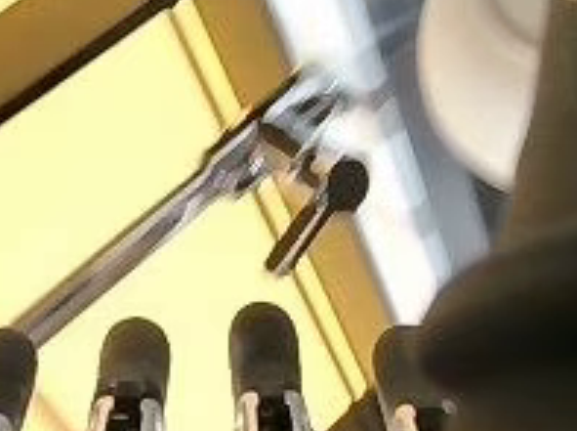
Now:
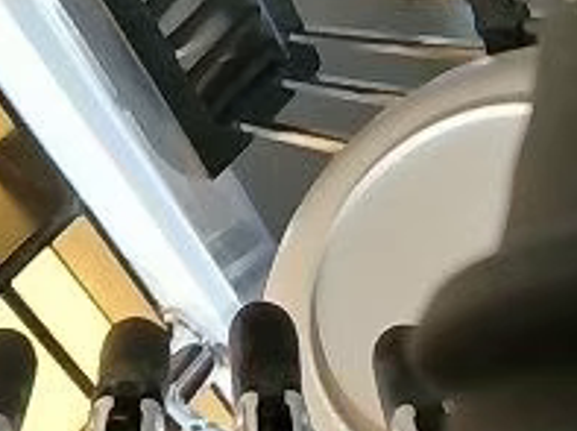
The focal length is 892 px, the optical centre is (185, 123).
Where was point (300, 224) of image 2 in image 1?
out of view
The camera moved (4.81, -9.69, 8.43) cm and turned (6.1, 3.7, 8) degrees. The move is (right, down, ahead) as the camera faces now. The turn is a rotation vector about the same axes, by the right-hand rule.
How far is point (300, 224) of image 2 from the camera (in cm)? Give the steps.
In image 1: out of view, so can't triangulate
Estimated depth ~ 30.9 cm
